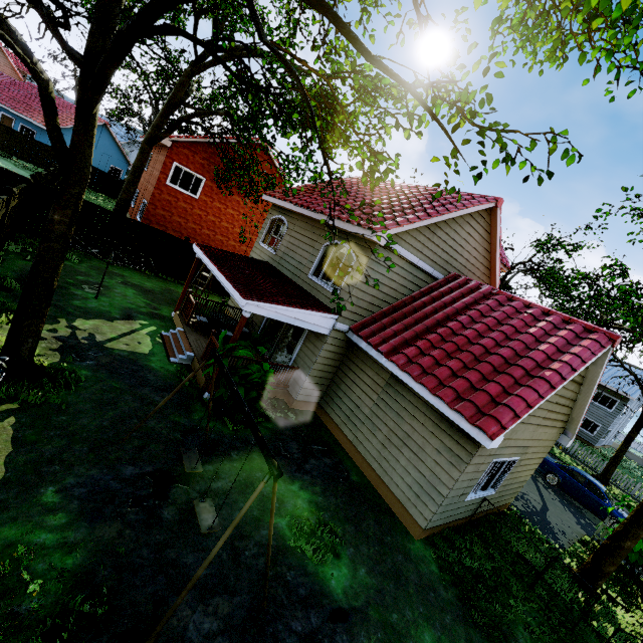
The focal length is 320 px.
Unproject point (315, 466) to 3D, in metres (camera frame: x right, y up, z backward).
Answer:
(-0.15, -3.91, -8.65)

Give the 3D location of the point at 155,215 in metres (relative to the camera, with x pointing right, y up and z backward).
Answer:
(-10.55, 6.73, -20.41)

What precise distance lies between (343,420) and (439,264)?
6.49 m

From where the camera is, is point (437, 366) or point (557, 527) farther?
point (557, 527)

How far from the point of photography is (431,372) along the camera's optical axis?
8414 millimetres

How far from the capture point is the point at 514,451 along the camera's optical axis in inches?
351

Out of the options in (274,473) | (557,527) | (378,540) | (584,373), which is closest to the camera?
(274,473)

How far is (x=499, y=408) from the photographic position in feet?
23.4

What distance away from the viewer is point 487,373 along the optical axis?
8.03 meters

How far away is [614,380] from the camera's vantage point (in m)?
33.0

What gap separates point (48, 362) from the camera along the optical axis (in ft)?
24.6

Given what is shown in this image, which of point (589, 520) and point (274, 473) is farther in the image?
point (589, 520)

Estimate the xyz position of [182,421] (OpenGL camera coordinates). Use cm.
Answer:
(-338, -243, -780)

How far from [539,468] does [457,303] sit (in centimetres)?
1350

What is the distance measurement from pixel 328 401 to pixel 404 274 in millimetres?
5083

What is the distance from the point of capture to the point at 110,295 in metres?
12.3

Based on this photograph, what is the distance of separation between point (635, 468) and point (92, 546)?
159ft

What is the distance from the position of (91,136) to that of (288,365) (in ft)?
26.5

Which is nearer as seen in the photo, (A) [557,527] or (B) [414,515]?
(B) [414,515]

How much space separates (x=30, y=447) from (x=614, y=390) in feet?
142

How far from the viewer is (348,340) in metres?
10.9

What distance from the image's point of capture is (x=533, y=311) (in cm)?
949

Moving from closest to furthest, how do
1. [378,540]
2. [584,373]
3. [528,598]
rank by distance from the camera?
[378,540] → [528,598] → [584,373]
